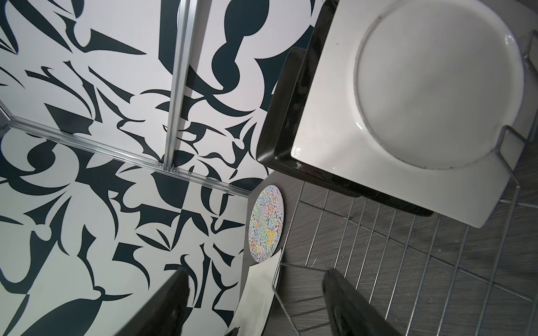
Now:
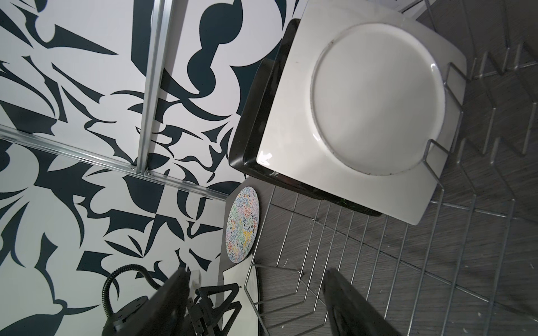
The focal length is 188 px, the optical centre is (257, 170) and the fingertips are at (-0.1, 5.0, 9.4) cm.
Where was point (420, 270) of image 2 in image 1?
[485, 280]
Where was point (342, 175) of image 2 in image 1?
[391, 170]
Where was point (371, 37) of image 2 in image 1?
[428, 8]
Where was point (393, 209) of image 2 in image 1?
[452, 208]
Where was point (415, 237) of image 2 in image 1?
[476, 242]
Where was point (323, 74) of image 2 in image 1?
[368, 53]
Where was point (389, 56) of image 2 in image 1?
[450, 28]
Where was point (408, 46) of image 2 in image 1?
[475, 15]
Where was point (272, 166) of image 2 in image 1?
[307, 160]
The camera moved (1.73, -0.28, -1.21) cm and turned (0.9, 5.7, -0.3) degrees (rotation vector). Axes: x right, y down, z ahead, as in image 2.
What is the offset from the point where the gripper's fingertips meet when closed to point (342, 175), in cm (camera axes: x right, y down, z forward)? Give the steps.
Same point in image 1: (391, 170)
Lens distortion: small
Corrected for the turn = (391, 170) rotated by (-0.9, -5.7, 0.3) degrees = (365, 173)
Parallax in x = 365 - 342 = 23 px
Pixels from centre = 365 - 257 = 108 px
Depth = (focal length · move right - pixels from centre · move ahead) / parallax = (188 · 1.73 - 108 · (-1.21)) / 23 = (325.24 - (-130.68)) / 23 = 455.92 / 23 = 19.8 cm
Right of the camera = (x - centre x) · depth / focal length = (342 - 257) · 19.8 / 188 = 9.0 cm
Down from the camera = (y - centre y) · depth / focal length = (175 - 170) · 19.8 / 188 = 0.5 cm
Offset = (right, down, depth) - fingertips = (9.0, 0.5, 19.8) - (-0.1, 5.0, 9.4) = (9.1, -4.5, 10.4) cm
If I closed now, would that point be between the fingertips? no
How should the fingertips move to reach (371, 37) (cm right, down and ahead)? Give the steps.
Same point in image 1: (428, 8)
Lens distortion: small
Corrected for the turn = (428, 8) rotated by (-0.9, -5.7, 0.3) degrees = (395, 26)
Parallax in x = 395 - 371 = 24 px
Pixels from centre = 395 - 257 = 138 px
Depth = (focal length · move right - pixels from centre · move ahead) / parallax = (188 · 1.73 - 138 · (-1.21)) / 24 = (325.24 - (-166.98)) / 24 = 492.22 / 24 = 20.5 cm
Right of the camera ≈ 12.6 cm
Down from the camera ≈ -13.5 cm
Offset = (right, down, depth) - fingertips = (12.6, -13.5, 20.5) - (-0.1, 5.0, 9.4) = (12.7, -18.5, 11.1) cm
If I closed now, would that point be between the fingertips? no
